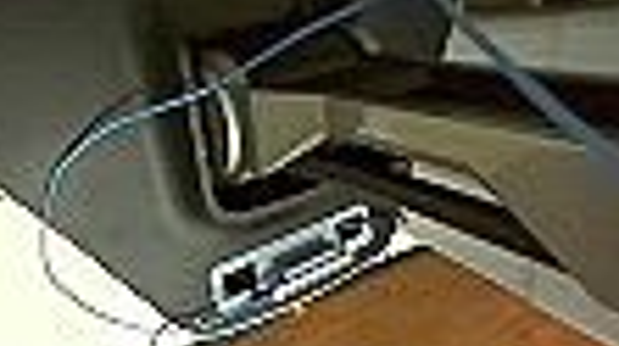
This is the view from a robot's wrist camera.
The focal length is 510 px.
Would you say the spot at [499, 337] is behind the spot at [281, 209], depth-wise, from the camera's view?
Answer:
yes
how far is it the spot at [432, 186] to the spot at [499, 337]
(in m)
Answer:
1.444
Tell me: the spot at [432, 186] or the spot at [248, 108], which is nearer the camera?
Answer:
spot at [432, 186]
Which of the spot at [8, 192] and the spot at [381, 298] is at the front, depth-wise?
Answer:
spot at [8, 192]
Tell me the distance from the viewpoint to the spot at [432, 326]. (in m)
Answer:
1.393
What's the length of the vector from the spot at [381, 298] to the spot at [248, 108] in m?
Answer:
0.935
